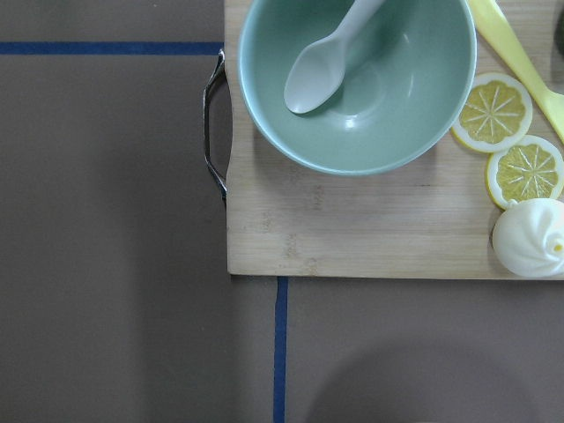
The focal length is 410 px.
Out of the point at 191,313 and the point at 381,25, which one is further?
the point at 191,313

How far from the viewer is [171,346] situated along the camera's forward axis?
34.9 centimetres

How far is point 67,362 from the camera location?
35.5cm

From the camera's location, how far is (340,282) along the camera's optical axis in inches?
13.13

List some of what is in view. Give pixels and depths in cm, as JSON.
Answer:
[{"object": "green bowl", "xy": [397, 115], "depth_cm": 27.1}, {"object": "spoon", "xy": [318, 66], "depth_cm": 26.9}, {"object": "cutting board", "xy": [352, 233], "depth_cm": 31.7}]

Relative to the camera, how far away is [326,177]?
313mm

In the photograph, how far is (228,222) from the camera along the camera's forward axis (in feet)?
1.06

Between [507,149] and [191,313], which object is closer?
[507,149]

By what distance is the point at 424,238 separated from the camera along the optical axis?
315 mm

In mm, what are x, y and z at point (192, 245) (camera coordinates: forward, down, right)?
(339, 29, -75)

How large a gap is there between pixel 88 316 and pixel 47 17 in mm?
249

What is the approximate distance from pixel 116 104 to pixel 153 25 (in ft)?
0.23

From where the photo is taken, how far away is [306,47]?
0.28m

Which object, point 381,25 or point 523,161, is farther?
point 523,161

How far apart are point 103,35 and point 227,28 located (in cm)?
10.4

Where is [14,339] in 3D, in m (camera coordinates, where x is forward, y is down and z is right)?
(0.356, 0.114, -0.236)

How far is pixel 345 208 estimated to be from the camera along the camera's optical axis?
0.32 metres

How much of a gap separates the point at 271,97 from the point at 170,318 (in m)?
0.20
